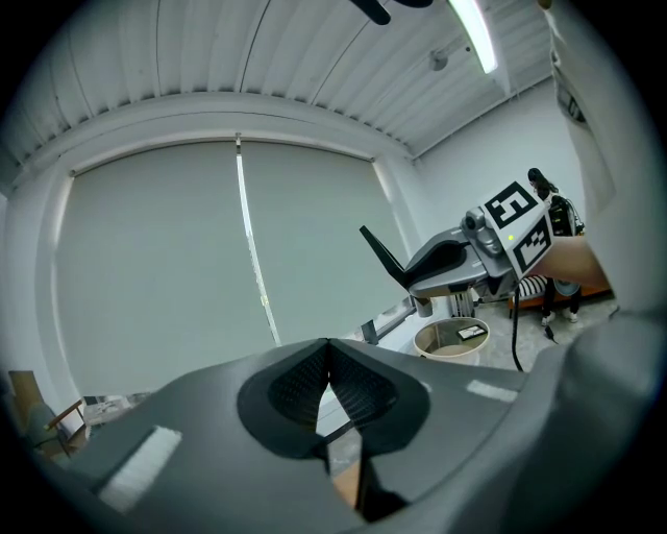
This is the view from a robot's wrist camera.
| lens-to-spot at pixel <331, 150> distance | 1.63 meters |
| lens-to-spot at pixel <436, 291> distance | 0.18 meters |
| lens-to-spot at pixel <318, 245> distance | 1.29 meters |
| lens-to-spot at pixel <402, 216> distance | 1.92 meters |
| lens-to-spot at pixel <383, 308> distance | 1.52 meters |
